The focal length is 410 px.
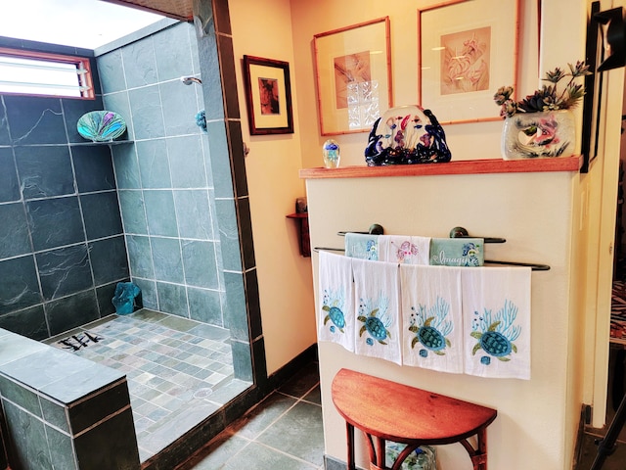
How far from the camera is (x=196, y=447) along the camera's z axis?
200cm

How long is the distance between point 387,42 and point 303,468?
2062mm

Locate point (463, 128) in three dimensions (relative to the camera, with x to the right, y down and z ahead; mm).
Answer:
(717, -507, 1981)

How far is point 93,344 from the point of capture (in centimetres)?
307

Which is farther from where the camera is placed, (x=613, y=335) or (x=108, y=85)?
(x=108, y=85)

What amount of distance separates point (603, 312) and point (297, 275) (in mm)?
1589

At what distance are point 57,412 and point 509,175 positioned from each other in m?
1.64

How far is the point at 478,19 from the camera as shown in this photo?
1.84 metres

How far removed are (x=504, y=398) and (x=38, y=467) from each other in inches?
68.6

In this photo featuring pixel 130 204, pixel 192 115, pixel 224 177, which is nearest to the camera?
pixel 224 177

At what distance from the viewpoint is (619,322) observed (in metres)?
2.27

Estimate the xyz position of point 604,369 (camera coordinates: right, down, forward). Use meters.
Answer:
(1.33, 0.61, 1.90)

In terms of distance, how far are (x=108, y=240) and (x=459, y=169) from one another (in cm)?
322

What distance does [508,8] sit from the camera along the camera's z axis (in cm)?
177

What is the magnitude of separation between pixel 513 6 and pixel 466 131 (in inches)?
21.2

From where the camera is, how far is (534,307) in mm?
1229

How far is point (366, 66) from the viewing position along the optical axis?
220 centimetres

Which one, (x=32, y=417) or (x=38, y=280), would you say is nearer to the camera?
(x=32, y=417)

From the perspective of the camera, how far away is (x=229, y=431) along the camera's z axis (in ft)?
6.99

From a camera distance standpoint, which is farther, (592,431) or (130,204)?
(130,204)

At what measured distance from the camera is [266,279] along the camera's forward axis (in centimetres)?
238

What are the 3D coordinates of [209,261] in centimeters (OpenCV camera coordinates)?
(-79, 21, 318)

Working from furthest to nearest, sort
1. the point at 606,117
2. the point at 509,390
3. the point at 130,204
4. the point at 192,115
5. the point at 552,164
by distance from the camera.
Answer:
1. the point at 130,204
2. the point at 192,115
3. the point at 606,117
4. the point at 509,390
5. the point at 552,164
